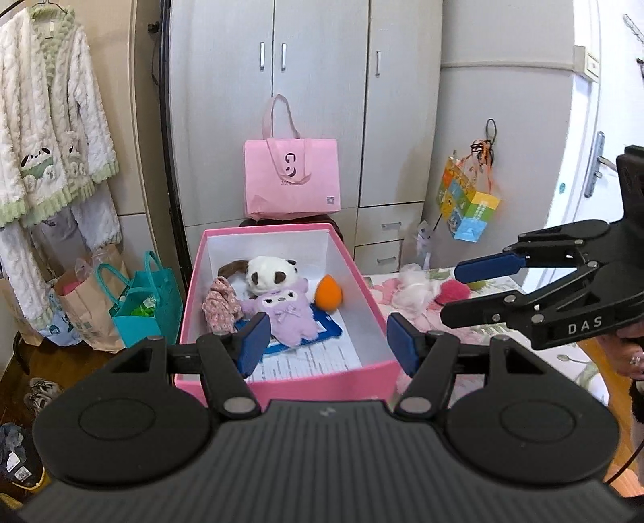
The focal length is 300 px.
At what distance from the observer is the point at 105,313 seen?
0.68 meters

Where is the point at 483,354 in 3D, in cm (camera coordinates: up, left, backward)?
(-3.3, -4.9, -8.0)

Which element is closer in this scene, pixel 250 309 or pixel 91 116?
pixel 250 309

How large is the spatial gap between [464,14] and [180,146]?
98.0 cm

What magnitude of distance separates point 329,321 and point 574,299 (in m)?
0.27

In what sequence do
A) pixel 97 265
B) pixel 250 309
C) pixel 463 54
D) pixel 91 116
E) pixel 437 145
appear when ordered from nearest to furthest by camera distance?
pixel 250 309 → pixel 91 116 → pixel 97 265 → pixel 463 54 → pixel 437 145

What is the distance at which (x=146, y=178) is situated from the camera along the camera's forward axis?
2.523 ft

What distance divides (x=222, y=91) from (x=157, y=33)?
1.142 ft

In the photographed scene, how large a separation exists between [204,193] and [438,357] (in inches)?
32.47

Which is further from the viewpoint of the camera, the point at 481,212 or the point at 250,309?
the point at 481,212

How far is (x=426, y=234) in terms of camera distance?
1088mm

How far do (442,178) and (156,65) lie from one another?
0.99 meters

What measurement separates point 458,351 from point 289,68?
2.841 feet

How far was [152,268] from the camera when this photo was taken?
84.4 cm

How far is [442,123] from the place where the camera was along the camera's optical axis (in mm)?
935

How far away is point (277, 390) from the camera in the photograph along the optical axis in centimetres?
18.2

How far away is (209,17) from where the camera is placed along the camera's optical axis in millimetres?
610

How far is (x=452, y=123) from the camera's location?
88.1cm

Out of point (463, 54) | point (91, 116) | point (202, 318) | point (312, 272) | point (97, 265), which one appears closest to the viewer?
point (202, 318)

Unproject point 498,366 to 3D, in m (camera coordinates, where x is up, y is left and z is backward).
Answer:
(-0.033, -0.048, -0.068)

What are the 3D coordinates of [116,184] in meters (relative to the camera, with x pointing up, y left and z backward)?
(0.193, 0.628, -0.731)

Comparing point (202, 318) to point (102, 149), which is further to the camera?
point (102, 149)

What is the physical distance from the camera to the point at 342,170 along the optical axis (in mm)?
927
